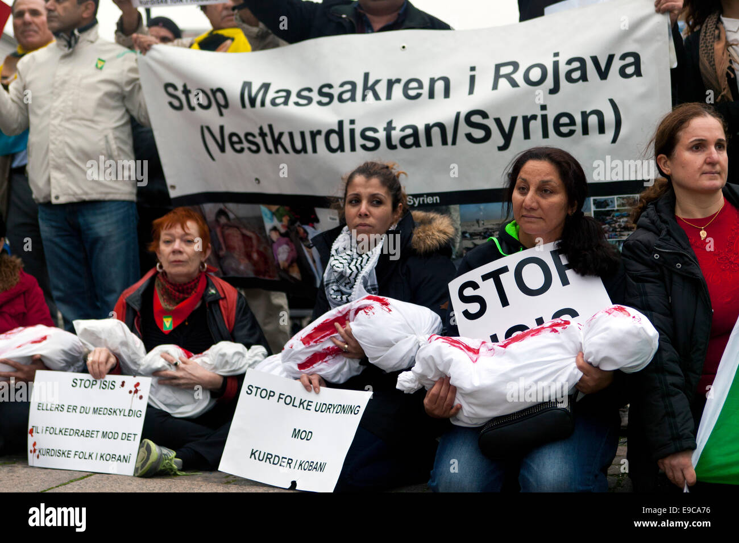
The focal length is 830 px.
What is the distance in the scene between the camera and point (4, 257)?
15.0ft

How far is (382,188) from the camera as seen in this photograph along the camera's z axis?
4074 millimetres

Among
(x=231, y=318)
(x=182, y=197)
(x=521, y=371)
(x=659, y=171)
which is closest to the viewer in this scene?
(x=521, y=371)

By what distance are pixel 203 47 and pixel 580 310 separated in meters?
3.76

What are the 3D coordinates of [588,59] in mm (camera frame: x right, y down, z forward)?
(1139, -1104, 4324)

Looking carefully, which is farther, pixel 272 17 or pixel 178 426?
pixel 272 17

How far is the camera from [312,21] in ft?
16.6

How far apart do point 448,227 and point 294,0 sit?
1.91 meters

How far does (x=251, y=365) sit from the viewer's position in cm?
417

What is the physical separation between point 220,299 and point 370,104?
140cm

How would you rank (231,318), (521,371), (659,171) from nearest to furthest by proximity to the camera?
(521,371) < (659,171) < (231,318)

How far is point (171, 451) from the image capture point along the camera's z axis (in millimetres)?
3896

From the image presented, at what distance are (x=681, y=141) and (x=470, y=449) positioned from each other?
1471 millimetres

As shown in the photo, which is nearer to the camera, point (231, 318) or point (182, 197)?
point (231, 318)

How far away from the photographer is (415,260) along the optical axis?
12.9ft

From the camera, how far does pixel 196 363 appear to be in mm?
4094

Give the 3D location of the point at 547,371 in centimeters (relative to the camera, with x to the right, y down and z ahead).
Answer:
(63, 35, 293)

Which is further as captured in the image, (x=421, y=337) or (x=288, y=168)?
(x=288, y=168)

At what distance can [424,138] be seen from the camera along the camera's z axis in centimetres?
461

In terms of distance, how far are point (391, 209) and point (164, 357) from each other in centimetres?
133

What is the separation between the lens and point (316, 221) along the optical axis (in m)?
4.93

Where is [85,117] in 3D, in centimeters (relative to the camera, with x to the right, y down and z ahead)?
(-179, -97, 524)

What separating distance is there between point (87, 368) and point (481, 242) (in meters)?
2.17
